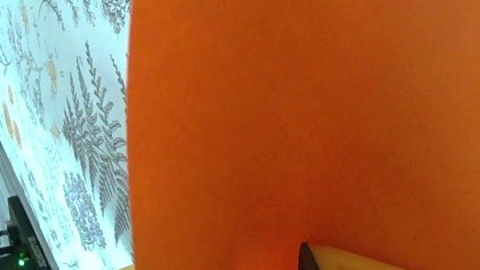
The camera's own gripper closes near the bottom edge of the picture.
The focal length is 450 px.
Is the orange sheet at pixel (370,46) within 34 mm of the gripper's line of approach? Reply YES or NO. NO
